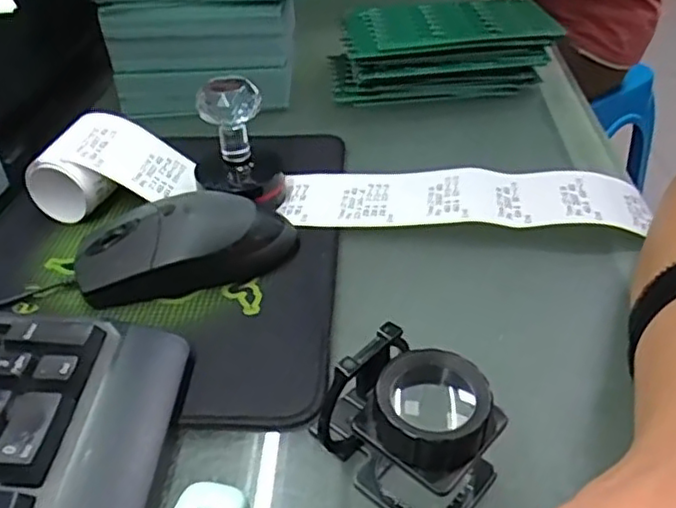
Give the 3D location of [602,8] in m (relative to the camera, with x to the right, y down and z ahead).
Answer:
(0.394, -0.365, 0.972)

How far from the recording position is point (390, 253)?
35.6 cm

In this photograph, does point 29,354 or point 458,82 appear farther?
point 458,82

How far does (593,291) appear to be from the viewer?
0.334 meters

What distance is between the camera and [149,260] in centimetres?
31.8

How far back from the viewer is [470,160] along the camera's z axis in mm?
493

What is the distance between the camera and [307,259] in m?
0.355

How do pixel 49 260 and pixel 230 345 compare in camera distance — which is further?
pixel 49 260

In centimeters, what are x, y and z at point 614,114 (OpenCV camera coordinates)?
(48.3, -24.4, 114.1)

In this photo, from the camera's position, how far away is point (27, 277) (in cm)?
35.3

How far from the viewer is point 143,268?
1.043ft

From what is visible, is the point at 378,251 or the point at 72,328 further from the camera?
the point at 378,251

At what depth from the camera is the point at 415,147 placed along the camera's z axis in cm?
49.4

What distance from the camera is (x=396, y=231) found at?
0.368 metres

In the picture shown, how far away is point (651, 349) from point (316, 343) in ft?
0.459

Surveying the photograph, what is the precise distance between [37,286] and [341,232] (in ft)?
0.545

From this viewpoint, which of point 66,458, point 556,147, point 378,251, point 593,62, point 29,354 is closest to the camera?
point 66,458

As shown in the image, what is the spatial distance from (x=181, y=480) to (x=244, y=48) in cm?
32.0

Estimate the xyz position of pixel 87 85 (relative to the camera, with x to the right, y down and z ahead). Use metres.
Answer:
(-0.184, -0.124, 0.480)

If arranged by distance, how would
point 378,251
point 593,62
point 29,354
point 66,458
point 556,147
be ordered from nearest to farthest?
point 66,458 < point 29,354 < point 378,251 < point 556,147 < point 593,62

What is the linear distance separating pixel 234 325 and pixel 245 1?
0.809ft

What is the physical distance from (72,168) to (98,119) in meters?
0.050

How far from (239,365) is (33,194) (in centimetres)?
18.3
